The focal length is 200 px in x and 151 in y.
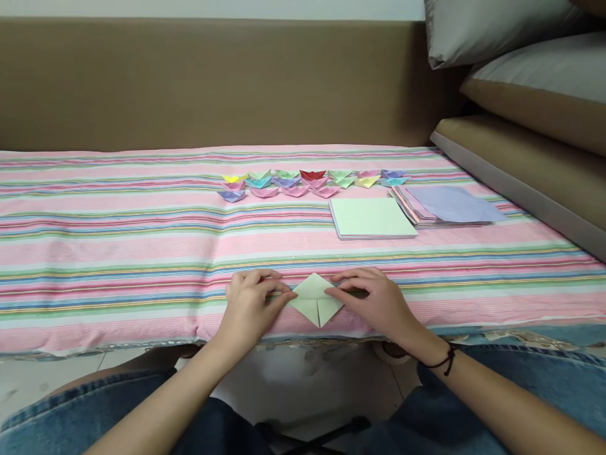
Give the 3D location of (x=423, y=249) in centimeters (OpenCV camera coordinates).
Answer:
(21.2, 5.3, 37.5)

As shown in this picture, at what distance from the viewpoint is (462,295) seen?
0.309 metres

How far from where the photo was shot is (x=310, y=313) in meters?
0.280

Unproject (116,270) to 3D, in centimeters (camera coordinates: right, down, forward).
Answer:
(-29.9, 9.0, 30.1)

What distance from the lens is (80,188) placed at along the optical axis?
46.0cm

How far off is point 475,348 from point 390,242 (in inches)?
9.37

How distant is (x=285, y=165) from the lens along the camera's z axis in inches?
22.74

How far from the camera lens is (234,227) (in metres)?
0.398

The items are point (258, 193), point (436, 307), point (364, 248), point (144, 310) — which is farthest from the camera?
point (258, 193)

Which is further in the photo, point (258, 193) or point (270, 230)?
point (258, 193)

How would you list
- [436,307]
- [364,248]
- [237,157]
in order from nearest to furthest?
[436,307] < [364,248] < [237,157]

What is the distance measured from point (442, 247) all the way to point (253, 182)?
43.1 centimetres

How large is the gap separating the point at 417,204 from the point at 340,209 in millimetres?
151

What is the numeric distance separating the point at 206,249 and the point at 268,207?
0.172 metres

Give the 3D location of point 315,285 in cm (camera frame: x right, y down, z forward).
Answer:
(1.8, 11.4, 30.4)

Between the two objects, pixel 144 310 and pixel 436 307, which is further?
pixel 436 307

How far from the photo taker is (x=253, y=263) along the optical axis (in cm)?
34.7

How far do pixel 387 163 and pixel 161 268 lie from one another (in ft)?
2.157

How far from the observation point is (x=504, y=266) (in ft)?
1.180

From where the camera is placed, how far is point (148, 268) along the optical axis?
309mm

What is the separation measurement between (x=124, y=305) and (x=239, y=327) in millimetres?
191

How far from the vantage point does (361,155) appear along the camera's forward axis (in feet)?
2.157

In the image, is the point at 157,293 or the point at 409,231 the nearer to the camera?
the point at 157,293
